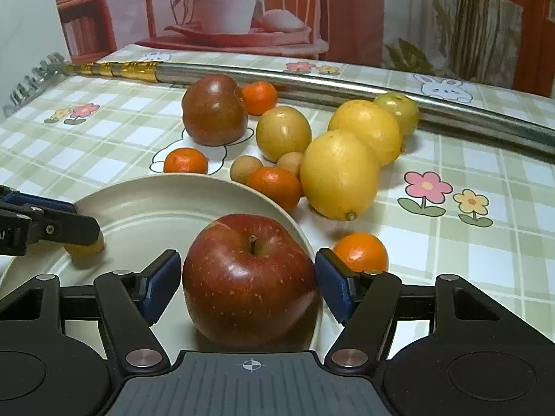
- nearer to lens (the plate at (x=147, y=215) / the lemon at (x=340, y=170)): The lemon
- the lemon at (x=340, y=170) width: 5.6 centimetres
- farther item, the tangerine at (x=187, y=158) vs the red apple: The tangerine
